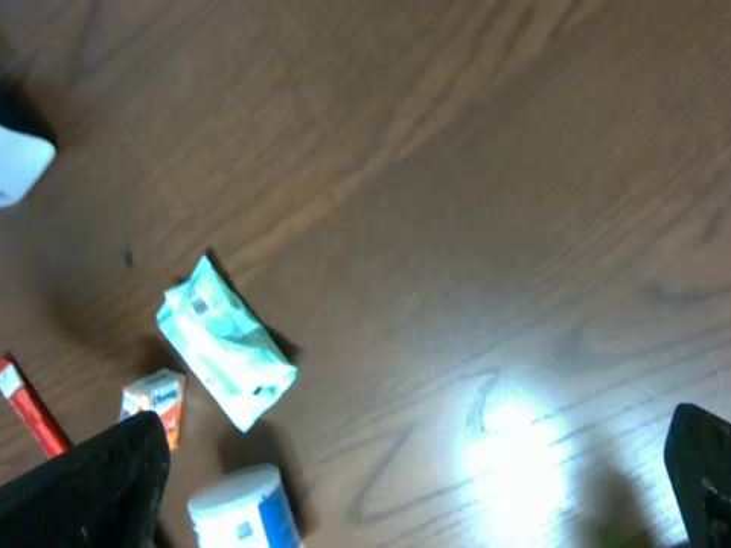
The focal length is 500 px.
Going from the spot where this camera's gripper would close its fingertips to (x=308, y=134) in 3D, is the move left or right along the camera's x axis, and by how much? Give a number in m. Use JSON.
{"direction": "left", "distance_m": 0.053}

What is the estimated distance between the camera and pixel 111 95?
0.45m

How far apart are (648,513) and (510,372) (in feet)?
0.49

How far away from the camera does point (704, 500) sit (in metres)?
0.08

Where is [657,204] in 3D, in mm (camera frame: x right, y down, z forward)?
(205, -49, 329)

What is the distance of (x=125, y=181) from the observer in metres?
0.46

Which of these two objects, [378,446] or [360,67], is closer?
[360,67]

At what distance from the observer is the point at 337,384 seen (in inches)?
16.65

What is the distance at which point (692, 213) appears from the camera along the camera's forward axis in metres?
0.32

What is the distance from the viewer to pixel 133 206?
46.0 cm

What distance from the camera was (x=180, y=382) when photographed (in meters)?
0.46

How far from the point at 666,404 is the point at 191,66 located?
0.46 meters

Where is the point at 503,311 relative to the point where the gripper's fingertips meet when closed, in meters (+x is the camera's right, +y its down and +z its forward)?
(0.098, -0.006, 0.278)

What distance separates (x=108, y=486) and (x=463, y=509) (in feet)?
1.25

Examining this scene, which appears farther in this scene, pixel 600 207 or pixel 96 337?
pixel 96 337

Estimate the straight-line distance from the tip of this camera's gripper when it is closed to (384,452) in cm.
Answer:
34.5

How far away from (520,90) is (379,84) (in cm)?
10.6

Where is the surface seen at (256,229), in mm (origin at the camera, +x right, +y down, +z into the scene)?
(-91, -38, 426)

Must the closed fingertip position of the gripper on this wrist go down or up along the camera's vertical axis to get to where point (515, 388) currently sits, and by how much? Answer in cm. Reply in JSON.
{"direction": "down", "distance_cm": 5.5}

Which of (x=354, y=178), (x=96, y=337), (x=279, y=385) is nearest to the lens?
(x=354, y=178)

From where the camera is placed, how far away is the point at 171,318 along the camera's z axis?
0.45 meters

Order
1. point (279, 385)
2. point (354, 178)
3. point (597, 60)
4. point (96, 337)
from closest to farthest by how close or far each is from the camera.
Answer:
1. point (597, 60)
2. point (354, 178)
3. point (279, 385)
4. point (96, 337)

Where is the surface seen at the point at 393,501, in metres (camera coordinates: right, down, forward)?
(0.025, 0.195, 0.422)

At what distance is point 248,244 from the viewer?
0.43 meters

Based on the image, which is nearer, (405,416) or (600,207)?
(600,207)

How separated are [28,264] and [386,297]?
360mm

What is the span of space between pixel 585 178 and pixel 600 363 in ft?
0.45
